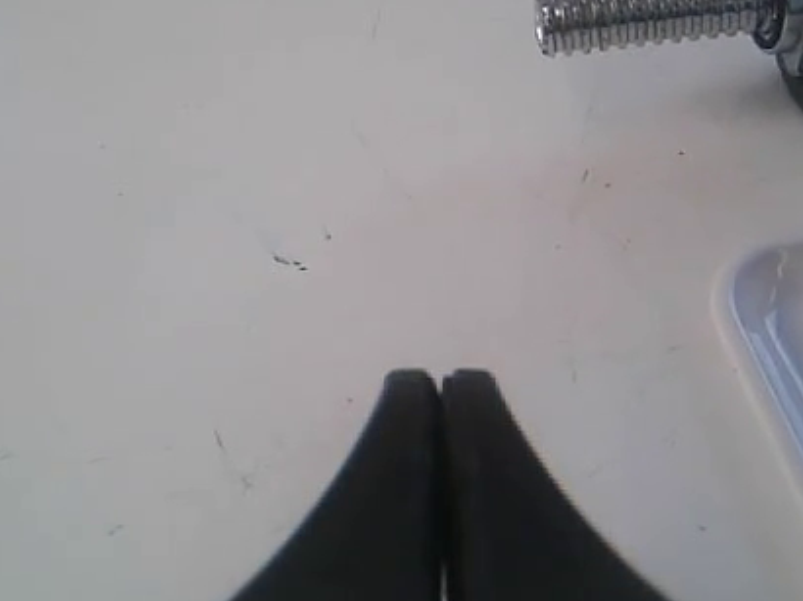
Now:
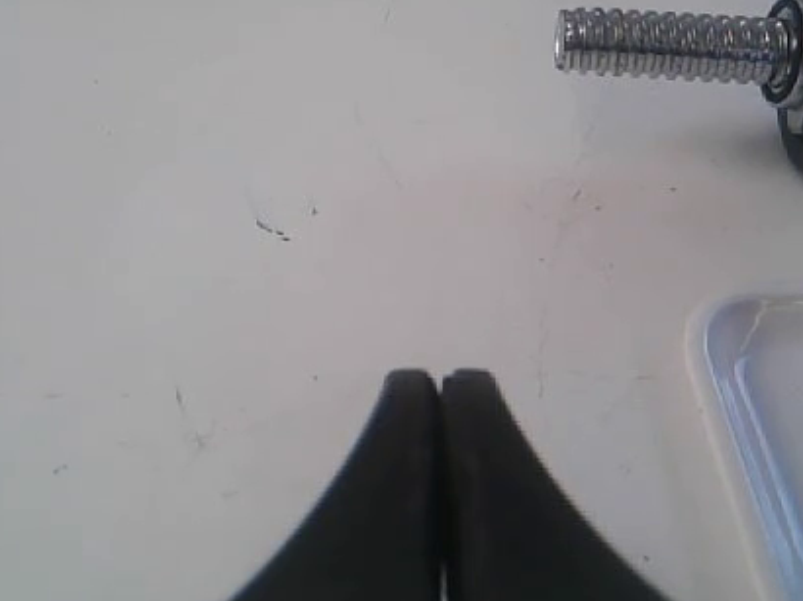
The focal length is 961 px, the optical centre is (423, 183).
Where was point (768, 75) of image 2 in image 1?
[755, 23]
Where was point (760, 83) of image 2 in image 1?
[750, 32]
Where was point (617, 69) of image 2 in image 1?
[602, 44]
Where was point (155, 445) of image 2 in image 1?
[201, 492]
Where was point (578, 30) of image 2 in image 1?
[555, 12]
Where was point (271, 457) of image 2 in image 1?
[314, 486]
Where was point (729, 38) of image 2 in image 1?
out of view
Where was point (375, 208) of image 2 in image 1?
[385, 223]
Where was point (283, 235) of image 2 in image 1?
[298, 265]
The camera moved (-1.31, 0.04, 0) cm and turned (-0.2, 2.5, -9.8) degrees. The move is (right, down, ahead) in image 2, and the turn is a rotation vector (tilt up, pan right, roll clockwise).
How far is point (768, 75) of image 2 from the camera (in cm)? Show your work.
Match in image 1: (755, 23)
Lens distortion: small
With the camera's turn undone = (755, 23) rotated by (0.2, -2.5, 9.8) degrees = (731, 76)
Disparity in x = 731 - 768 = -37 px
Pixels from centre = 731 - 423 = 308 px
Depth = (focal length × move right - pixels from centre × move ahead) / disparity = (961 × (-1.31) - 308 × 0) / (-37) = (-1258.91 - 0) / (-37) = -1258.91 / (-37) = 34.0 cm
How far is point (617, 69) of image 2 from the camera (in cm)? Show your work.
Match in image 1: (602, 44)
Lens distortion: small
With the camera's turn undone = (602, 44) rotated by (0.2, -2.5, 9.8) degrees = (580, 70)
Disparity in x = 580 - 617 = -37 px
Pixels from centre = 580 - 423 = 157 px
Depth = (focal length × move right - pixels from centre × move ahead) / disparity = (961 × (-1.31) - 157 × 0) / (-37) = (-1258.91 - 0) / (-37) = -1258.91 / (-37) = 34.0 cm
